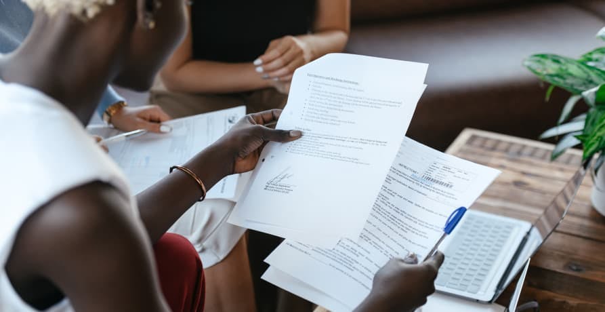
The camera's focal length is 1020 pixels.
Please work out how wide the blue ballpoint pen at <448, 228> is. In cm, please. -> 1.1 centimeters.
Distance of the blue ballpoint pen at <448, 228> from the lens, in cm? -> 130.2 centimeters.
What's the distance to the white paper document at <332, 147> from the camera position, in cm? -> 138.1 centimeters.
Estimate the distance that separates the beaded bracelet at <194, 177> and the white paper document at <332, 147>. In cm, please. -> 19.4 centimeters.
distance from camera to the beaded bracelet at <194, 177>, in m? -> 1.394 meters.
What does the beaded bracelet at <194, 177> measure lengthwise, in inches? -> 2.3 inches.
